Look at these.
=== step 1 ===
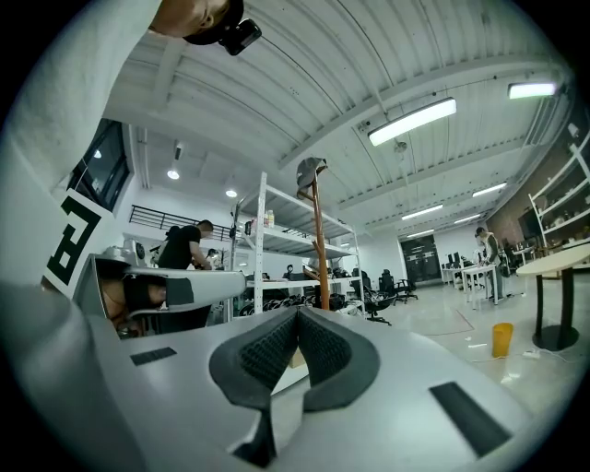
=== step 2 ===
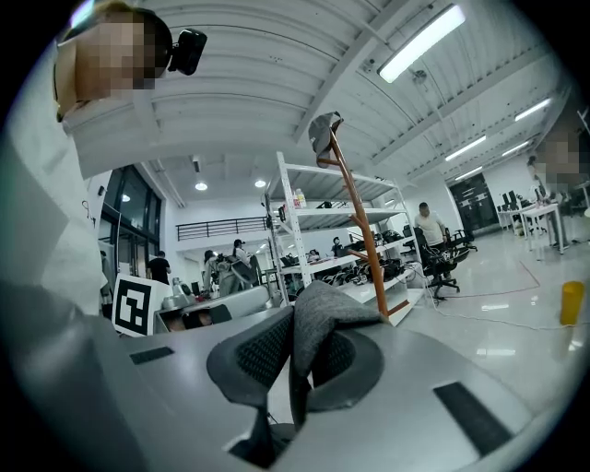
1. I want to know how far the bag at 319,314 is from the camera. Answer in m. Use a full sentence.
As far as I can tell, the bag at 319,314 is 0.09 meters from the camera.
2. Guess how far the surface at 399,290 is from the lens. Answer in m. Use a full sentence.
The distance from the camera to the surface at 399,290 is 2.06 meters.
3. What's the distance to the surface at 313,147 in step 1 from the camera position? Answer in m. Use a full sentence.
The surface at 313,147 in step 1 is at a depth of 1.70 meters.
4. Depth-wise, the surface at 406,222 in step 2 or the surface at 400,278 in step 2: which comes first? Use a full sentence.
The nearer to the camera, of the surface at 406,222 in step 2 and the surface at 400,278 in step 2, is the surface at 400,278 in step 2.
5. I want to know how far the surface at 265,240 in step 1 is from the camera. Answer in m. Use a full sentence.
The surface at 265,240 in step 1 has a depth from the camera of 1.35 meters.
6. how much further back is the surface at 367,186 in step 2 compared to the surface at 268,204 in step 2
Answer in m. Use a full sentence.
The surface at 367,186 in step 2 is farther from the camera than the surface at 268,204 in step 2 by 0.24 meters.
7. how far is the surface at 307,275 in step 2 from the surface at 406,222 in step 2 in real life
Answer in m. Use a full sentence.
The Euclidean distance from the surface at 406,222 in step 2 to the surface at 307,275 in step 2 measures 5.39 meters.
